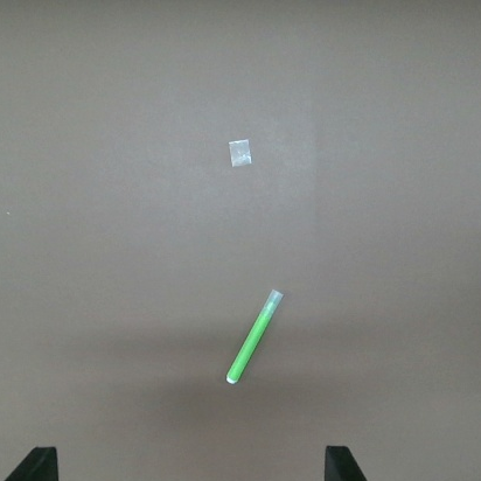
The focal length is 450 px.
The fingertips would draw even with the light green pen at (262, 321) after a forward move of 40.0 centimetres.
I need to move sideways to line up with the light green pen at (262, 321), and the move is 6.1 centimetres right.
